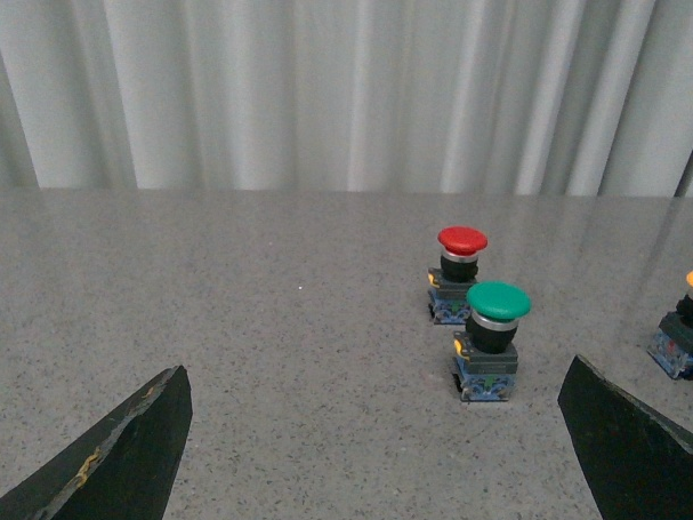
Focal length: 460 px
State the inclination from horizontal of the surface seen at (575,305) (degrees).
0 degrees
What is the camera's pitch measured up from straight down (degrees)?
63 degrees
